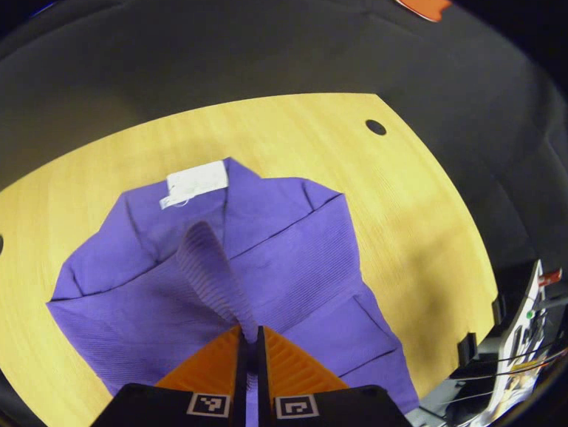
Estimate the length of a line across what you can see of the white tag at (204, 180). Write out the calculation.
Actual size ≈ 9.5 cm
Endpoints: (168, 191), (227, 174)
Apparent size = sqrt((227 - 168)^2 + (191 - 174)^2) = 61 px
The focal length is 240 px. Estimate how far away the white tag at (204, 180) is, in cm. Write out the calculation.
Distance from the camera = focal length * actual size / apparent size = 240 * 9.5 / 61 = 37.4 cm
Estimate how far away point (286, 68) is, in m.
0.333
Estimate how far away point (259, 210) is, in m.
0.340
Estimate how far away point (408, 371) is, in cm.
28.3
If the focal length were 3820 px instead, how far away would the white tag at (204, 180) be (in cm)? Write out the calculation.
Distance from the camera = focal length * actual size / apparent size = 3820 * 9.5 / 61 = 594.9 cm
